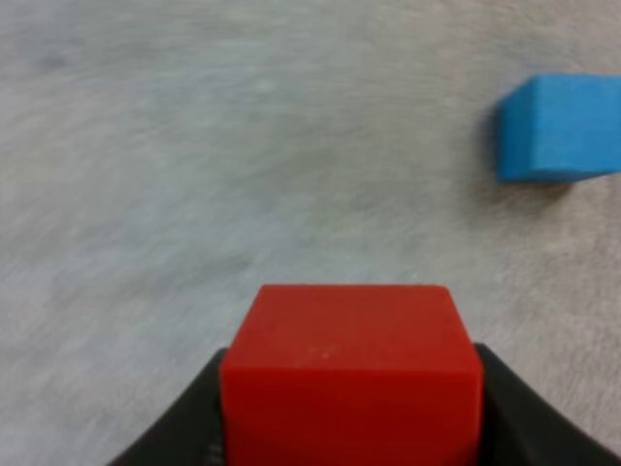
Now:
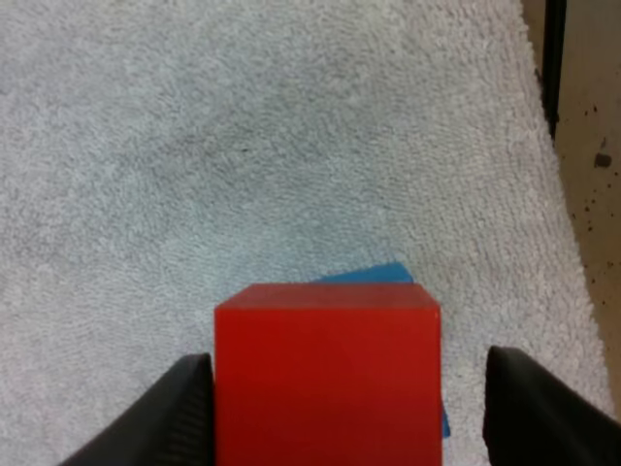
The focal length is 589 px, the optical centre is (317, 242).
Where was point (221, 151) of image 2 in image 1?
out of view
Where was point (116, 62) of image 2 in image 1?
out of view
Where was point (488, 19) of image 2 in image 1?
out of view
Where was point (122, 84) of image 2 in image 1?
out of view
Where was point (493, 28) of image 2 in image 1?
out of view
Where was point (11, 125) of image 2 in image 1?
out of view
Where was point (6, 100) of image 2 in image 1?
out of view
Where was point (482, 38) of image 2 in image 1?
out of view
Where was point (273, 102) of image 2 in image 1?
out of view
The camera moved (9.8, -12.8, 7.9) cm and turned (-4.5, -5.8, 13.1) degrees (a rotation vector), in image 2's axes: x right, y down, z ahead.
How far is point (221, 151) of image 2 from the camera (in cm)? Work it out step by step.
Match in image 1: out of view, so can't triangulate
Estimated depth ≈ 17.9 cm
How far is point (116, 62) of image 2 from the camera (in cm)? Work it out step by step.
Match in image 1: out of view, so can't triangulate
Estimated depth ≈ 17.6 cm
